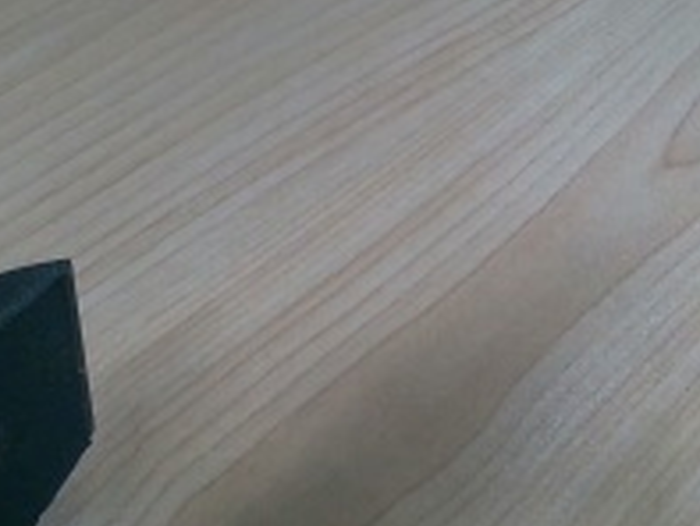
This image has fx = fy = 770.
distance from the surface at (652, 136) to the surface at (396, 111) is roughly 6.7cm
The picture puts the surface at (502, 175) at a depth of 19.1cm.
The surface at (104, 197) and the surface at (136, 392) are 5.6cm apart.
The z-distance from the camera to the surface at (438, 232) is 18.1cm.
